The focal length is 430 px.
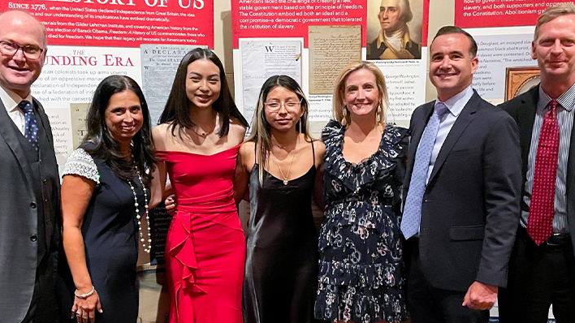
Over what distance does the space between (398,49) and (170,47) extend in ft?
4.92

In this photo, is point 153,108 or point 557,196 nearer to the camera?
point 557,196

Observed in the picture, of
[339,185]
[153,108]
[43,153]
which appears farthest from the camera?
[153,108]

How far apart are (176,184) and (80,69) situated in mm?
972

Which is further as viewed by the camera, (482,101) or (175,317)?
(175,317)

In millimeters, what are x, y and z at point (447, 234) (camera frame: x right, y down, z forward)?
(726, 329, 1957)

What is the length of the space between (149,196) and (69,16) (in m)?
1.26

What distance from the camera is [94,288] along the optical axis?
2.02m

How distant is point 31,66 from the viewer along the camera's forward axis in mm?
1811

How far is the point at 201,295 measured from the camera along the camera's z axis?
2.42 m

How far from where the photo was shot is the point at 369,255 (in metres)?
2.21

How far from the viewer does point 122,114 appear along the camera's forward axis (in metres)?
2.07

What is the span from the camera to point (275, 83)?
241 centimetres

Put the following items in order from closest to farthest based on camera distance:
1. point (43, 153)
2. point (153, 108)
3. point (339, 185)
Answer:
point (43, 153), point (339, 185), point (153, 108)

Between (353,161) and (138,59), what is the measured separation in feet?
5.04

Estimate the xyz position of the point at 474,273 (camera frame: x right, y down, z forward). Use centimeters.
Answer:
(84, 50, 194)

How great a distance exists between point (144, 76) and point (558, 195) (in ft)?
7.91

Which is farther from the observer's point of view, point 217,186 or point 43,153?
point 217,186

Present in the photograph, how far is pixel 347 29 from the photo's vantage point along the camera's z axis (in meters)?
2.87

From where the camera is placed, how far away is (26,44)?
177cm

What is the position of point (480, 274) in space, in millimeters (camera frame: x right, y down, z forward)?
(835, 490, 1871)

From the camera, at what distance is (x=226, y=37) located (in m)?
3.16

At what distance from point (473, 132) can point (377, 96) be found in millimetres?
608
